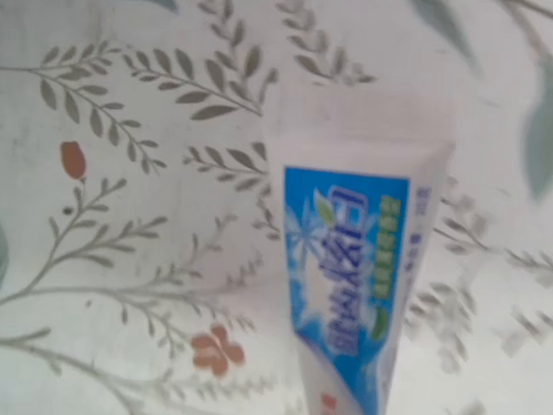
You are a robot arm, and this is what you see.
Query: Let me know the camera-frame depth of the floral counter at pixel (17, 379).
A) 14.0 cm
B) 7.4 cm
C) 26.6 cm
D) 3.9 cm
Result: A
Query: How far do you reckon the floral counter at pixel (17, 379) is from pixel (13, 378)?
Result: 0.1 cm
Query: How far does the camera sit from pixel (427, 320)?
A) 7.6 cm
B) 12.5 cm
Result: B
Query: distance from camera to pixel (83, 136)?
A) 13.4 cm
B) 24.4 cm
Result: A
